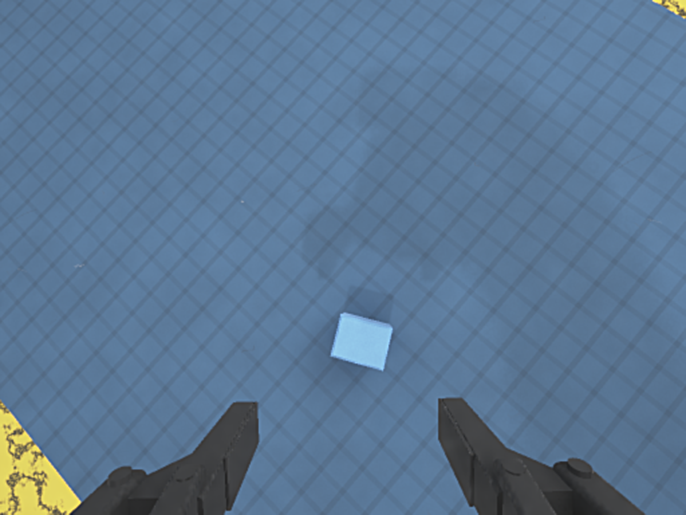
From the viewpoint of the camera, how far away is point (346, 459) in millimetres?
201

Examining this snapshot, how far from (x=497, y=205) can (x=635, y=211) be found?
90 millimetres

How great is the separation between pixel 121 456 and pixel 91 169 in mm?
219

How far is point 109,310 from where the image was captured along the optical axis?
231mm

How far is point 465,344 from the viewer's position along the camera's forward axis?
0.673 ft

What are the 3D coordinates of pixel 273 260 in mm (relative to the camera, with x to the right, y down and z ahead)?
(-51, 2, 225)

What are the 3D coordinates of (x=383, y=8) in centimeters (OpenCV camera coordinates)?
(3.3, -20.1, 24.8)

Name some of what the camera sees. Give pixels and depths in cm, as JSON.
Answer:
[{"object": "block", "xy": [362, 341], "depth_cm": 17.9}]

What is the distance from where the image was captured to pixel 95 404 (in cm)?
22.1

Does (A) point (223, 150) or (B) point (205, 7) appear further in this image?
(B) point (205, 7)

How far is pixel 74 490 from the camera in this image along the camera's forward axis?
0.700 feet

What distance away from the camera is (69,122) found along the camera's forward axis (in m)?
0.258

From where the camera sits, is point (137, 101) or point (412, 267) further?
point (137, 101)

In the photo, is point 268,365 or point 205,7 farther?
point 205,7

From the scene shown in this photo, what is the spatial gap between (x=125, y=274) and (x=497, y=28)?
342 millimetres

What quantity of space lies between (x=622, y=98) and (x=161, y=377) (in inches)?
15.22

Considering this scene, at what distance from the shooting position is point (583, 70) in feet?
0.740

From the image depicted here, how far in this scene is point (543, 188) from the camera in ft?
0.707
